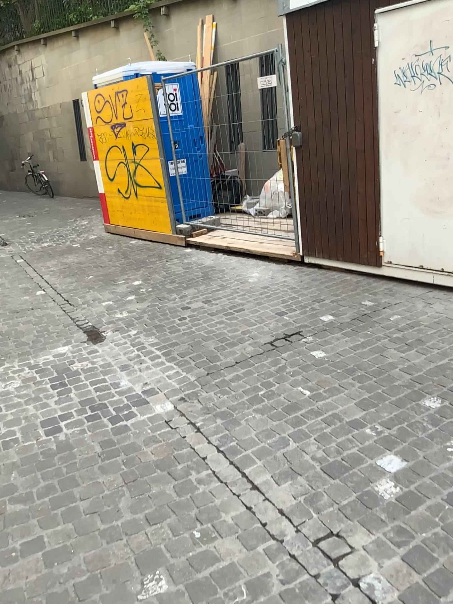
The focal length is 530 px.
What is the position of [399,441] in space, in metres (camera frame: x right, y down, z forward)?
(0.81, 0.66, 2.52)

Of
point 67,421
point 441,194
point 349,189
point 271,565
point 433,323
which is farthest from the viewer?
point 349,189

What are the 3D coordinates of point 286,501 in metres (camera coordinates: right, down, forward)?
(0.25, 0.83, 2.25)

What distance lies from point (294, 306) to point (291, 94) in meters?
2.06

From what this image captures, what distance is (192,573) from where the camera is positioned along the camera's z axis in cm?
193

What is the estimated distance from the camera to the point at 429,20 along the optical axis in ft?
12.2

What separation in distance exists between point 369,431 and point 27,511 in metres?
1.61

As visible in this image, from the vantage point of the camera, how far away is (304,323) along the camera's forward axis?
4.01 metres

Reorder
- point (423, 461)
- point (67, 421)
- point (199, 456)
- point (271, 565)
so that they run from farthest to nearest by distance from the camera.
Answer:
point (67, 421), point (199, 456), point (423, 461), point (271, 565)

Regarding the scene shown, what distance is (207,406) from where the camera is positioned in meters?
3.04

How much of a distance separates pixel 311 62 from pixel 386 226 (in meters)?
1.58

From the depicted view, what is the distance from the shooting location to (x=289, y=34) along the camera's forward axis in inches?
186

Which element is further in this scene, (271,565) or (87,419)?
(87,419)

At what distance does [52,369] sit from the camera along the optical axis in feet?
12.1

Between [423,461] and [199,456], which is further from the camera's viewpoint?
[199,456]

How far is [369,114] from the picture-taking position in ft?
14.2

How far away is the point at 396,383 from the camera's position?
9.89ft

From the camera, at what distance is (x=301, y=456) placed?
99.1 inches

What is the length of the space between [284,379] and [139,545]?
1431mm

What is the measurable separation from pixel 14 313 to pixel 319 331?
109 inches

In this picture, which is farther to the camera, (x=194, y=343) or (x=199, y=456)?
(x=194, y=343)

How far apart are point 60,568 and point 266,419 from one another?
4.09 feet

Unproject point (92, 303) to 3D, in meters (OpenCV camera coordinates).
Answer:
(-1.25, 0.02, 4.95)
